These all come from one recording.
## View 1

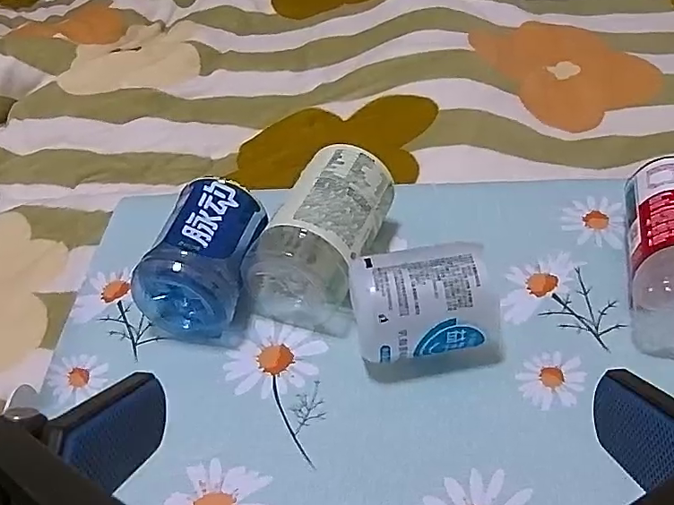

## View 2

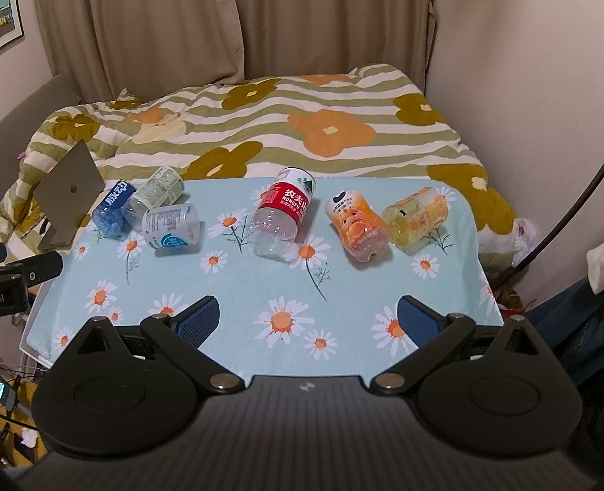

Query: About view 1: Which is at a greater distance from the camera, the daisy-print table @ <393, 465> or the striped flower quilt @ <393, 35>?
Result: It's the striped flower quilt.
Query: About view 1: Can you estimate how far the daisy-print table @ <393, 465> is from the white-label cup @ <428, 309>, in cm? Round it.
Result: Roughly 8 cm in a straight line.
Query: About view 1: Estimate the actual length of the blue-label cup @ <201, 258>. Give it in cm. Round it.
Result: I make the blue-label cup @ <201, 258> about 10 cm.
